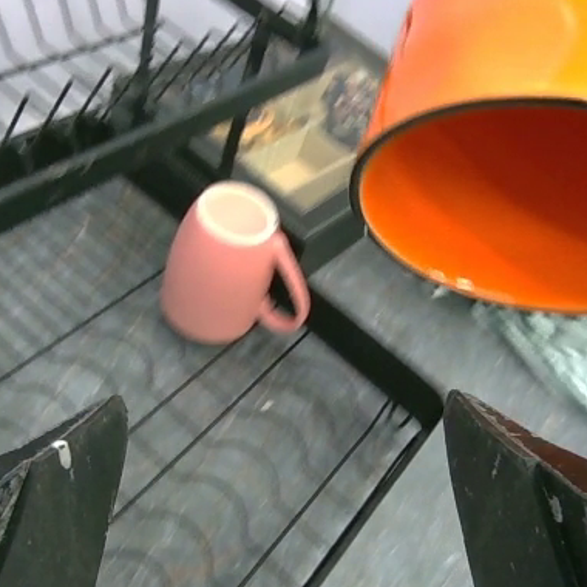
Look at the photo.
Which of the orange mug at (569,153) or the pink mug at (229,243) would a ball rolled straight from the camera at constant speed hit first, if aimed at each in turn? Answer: The orange mug.
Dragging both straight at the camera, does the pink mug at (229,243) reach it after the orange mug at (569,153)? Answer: Yes.
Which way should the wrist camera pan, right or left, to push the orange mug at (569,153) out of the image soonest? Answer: Left.
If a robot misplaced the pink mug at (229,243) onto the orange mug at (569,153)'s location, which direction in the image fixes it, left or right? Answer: Left.
